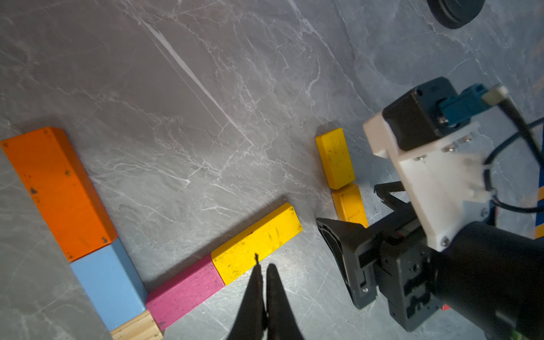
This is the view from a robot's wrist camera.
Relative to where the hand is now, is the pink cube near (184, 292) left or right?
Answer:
left
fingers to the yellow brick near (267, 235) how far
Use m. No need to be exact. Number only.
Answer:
0.10
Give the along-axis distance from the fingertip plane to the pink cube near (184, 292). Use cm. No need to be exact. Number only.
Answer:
4
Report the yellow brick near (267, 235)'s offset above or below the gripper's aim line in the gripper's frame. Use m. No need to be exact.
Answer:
down by 0.06
